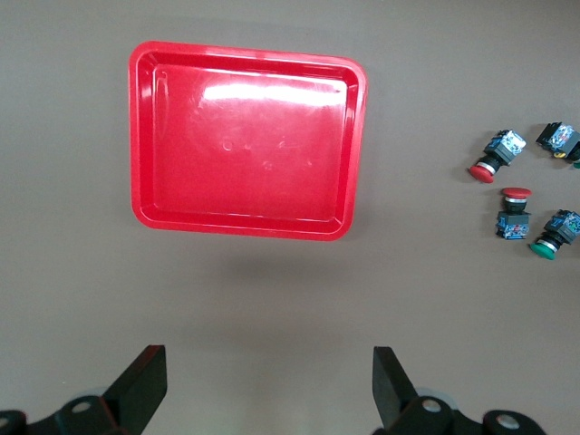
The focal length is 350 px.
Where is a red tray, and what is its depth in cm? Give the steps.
Pixel: (246, 139)
Edge pixels: (129, 132), (359, 152)
Span in pixels = √((359 - 129)² + (152 - 132)²) = 231 px
Real span ≈ 33.2 cm
Distance from the camera = focal length × real span / span in pixels = 350 × 33.2 / 231 = 50.3 cm
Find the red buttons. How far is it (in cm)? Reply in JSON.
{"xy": [497, 156], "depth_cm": 51.5}
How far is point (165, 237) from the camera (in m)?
0.562
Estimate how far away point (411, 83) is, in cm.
51.7
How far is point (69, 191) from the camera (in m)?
0.543
